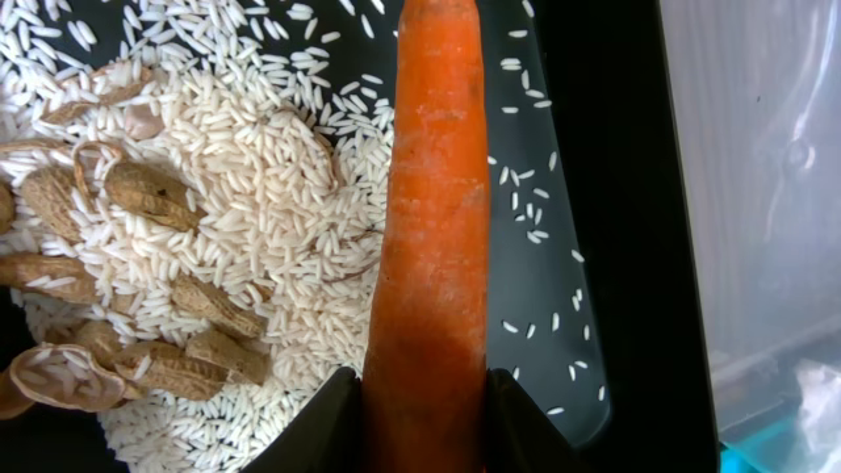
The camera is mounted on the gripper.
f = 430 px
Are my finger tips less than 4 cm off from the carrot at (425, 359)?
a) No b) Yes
b
